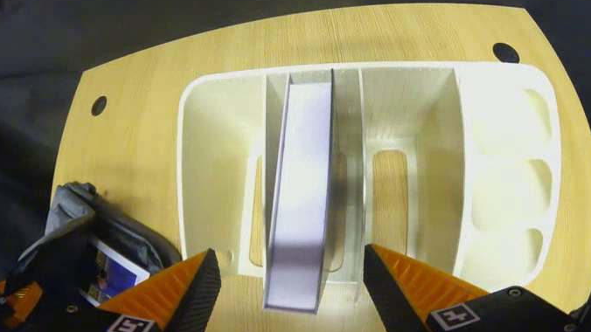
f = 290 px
From the camera's point of view, which is nearer: the schoolbag at (102, 230) or the surface at (310, 168)? surface at (310, 168)
Check which of the surface at (44, 117) and the surface at (252, 112) is farther from the camera. surface at (44, 117)
Estimate the distance from the camera to the surface at (455, 3). Use centimetres. Just the number. 39.3
Is the separation between the surface at (260, 216) and the camera under 58 centimetres? yes
What depth would a depth sensor at the camera report for the surface at (118, 290) in centimetres? Just the number. 37.4
How far is it from the schoolbag at (102, 230) over to the surface at (455, 3) in centimetres? Just the number. 82.6
How far into the scene is the surface at (369, 219), counting from the camera in centimetres? Just the number. 34.5
